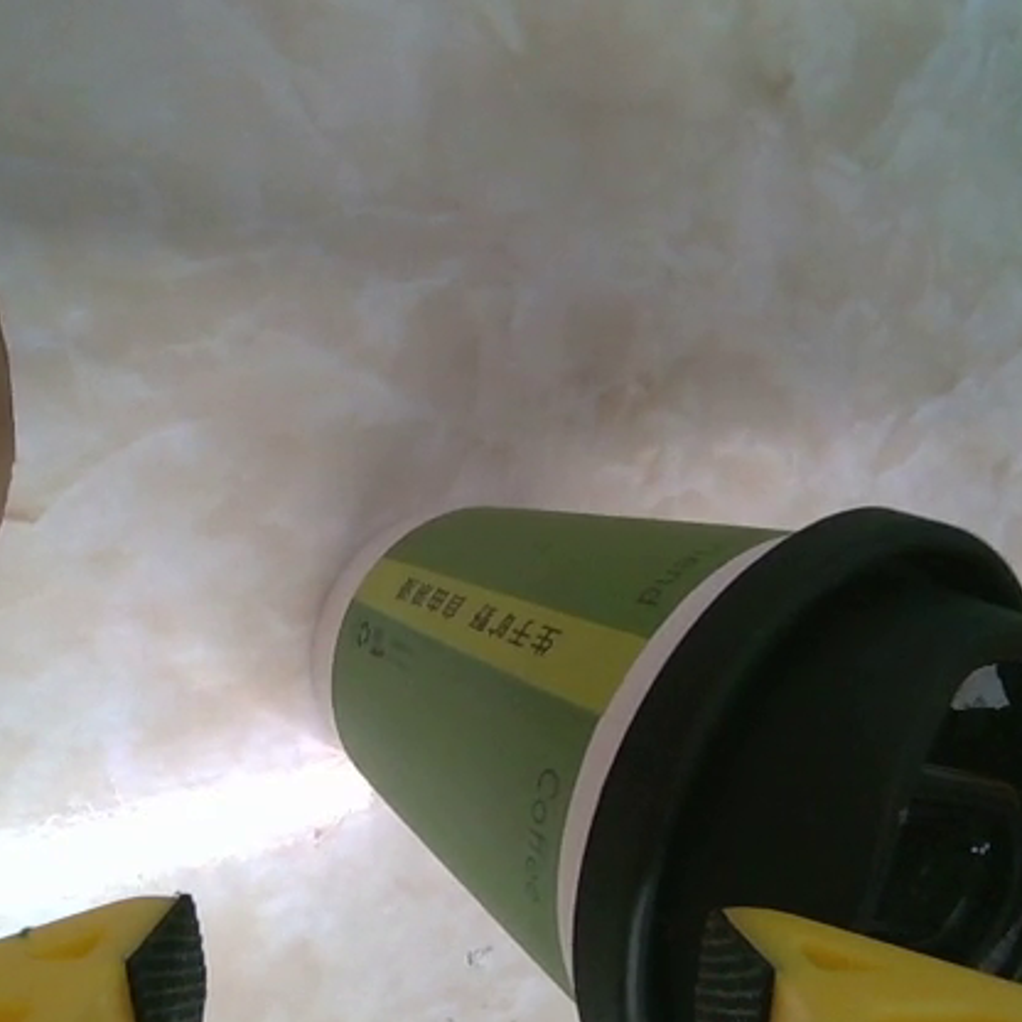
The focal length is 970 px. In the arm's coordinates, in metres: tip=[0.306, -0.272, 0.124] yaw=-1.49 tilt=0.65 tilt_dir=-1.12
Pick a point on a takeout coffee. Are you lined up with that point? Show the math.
Takeout coffee: pixel (490, 711)
Going straight down, the gripper lands at: (115, 670)
Gap right in the image ~ 0.031 m
Gap up in the image ~ 0.008 m (measured parallel to the ground, though from here the point appears below the landing spot)
Image right, in the arm's axes = (cos(yaw), sin(yaw)) = (cos(-1.49), sin(-1.49)) = (0.081, -0.997)
Image up, in the arm's axes = (-sin(yaw), cos(yaw)) = (0.997, 0.081)
Move = gap right * image right + gap up * image up = 0.031 * (0.081, -0.997) + 0.008 * (0.997, 0.081) = (0.010, -0.030) m
Target = tip + move = (0.306, -0.272) + (0.010, -0.030) = (0.316, -0.302) m
Length of the move = sqrt(0.010**2 + (-0.030)**2) = 0.032 m
Lined up (within 0.02 m)? 0.032 >= 0.02, so no
